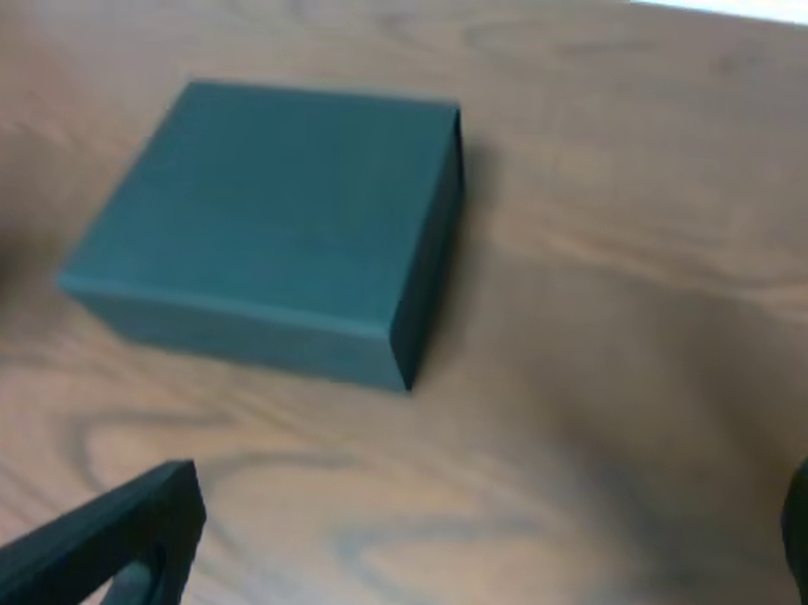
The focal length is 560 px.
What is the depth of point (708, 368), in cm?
35.2
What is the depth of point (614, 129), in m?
0.471
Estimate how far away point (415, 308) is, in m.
0.336
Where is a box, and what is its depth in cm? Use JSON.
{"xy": [258, 257], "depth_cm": 31.1}
